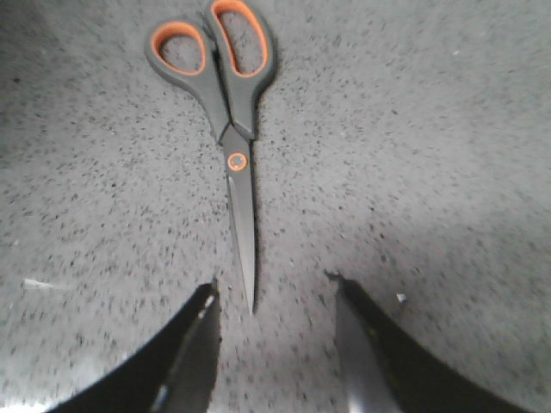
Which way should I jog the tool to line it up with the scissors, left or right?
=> The scissors? left.
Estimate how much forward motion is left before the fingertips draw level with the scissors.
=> About 16.9 centimetres, forward only.
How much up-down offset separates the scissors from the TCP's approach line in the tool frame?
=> Move 4.0 centimetres up.
